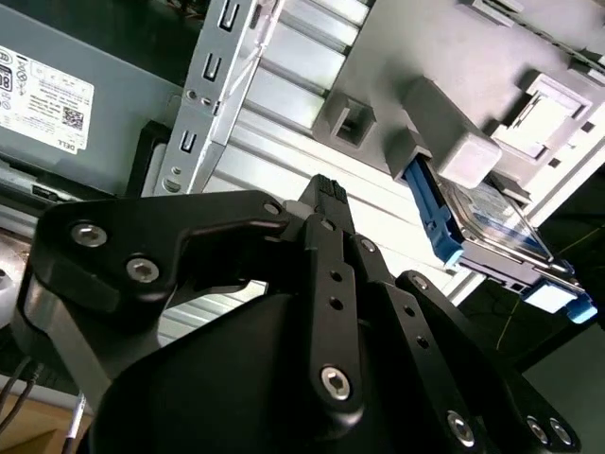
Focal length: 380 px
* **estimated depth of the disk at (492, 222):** 26.5 cm
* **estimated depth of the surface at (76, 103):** 18.6 cm
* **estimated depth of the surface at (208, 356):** 6.7 cm
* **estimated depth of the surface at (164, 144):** 18.4 cm
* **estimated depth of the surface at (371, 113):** 31.4 cm
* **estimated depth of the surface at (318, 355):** 6.8 cm
